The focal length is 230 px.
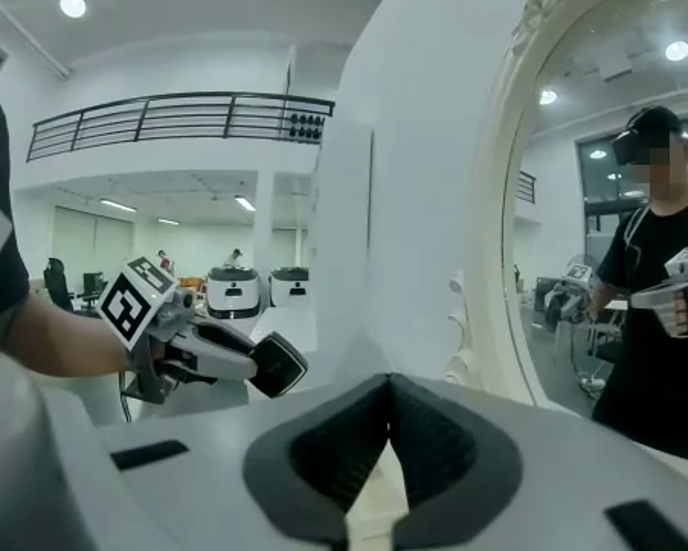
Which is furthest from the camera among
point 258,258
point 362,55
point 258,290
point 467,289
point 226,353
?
point 258,258

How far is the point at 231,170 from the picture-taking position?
2.929m

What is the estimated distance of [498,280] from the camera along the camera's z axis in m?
0.278

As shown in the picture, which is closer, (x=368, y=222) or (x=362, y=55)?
(x=368, y=222)

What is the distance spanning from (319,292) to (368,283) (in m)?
0.230

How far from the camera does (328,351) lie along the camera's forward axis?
1.090m

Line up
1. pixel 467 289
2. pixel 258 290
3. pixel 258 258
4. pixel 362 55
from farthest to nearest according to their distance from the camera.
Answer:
1. pixel 258 258
2. pixel 258 290
3. pixel 362 55
4. pixel 467 289

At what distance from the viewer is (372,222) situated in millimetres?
1032

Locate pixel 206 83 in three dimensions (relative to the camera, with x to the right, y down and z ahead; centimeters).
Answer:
(-237.9, -301.2, 290.1)

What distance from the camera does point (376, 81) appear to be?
3.489 feet

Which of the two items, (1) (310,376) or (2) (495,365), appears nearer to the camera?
(2) (495,365)

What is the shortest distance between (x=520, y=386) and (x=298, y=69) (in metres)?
5.202

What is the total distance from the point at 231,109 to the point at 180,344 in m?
3.972

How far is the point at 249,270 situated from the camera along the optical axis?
2.513 metres

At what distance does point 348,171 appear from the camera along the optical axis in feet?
3.486

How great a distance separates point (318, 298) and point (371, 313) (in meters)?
0.257

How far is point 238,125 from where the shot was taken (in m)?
2.959

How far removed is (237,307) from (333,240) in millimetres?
1697

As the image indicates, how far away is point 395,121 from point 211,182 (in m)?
3.529

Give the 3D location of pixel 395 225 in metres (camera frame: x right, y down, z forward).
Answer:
(0.176, -0.174, 0.769)

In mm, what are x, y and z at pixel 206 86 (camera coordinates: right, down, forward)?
(-2359, -2946, 2906)

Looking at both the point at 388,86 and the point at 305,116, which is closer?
the point at 388,86

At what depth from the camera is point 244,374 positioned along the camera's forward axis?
25.1 cm
